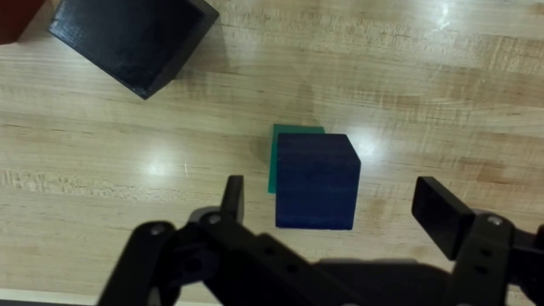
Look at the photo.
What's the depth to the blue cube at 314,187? 0.191 m, roughly.
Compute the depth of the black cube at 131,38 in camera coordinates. Depth: 0.179 m.
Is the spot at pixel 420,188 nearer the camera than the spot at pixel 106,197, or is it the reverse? The spot at pixel 420,188 is in front.
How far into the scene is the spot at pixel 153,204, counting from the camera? Around 0.307 m.
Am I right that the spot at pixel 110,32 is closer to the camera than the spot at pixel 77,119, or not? yep
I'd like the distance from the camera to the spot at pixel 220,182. Around 0.298 m.
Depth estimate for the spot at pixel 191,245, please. I'd say 0.108 m.
